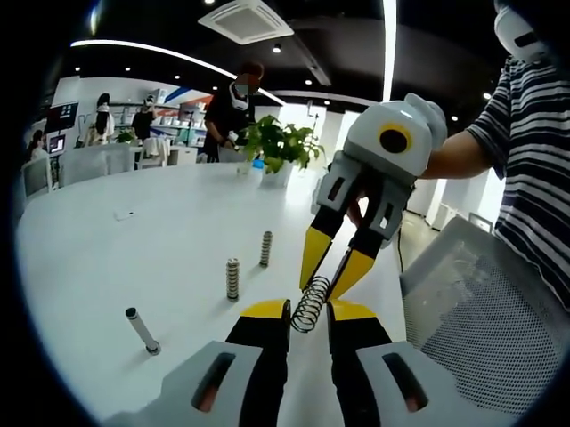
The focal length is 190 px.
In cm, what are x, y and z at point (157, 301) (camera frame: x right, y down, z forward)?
(-17.0, 9.8, 15.9)

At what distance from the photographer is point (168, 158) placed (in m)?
2.399

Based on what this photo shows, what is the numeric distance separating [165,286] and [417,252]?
106.79 inches

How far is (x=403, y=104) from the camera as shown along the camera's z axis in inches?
4.90

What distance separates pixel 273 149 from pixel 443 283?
2.442ft

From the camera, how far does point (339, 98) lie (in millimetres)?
3693

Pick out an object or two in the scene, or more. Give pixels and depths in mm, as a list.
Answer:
- spring [312, 301]: 125 mm

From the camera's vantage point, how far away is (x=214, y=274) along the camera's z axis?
239 millimetres

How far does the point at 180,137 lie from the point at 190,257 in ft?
14.050

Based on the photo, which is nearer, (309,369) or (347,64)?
(309,369)

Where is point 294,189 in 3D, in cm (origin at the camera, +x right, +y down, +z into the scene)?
(-3.0, -13.4, 86.7)

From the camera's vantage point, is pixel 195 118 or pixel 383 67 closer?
pixel 383 67

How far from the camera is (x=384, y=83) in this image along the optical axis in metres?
2.442

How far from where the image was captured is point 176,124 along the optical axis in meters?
3.289

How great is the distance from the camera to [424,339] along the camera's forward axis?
0.181 meters

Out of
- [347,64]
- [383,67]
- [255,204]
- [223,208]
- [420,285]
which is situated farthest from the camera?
[347,64]

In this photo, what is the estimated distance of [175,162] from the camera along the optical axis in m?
2.451

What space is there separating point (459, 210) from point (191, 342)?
415.1 centimetres
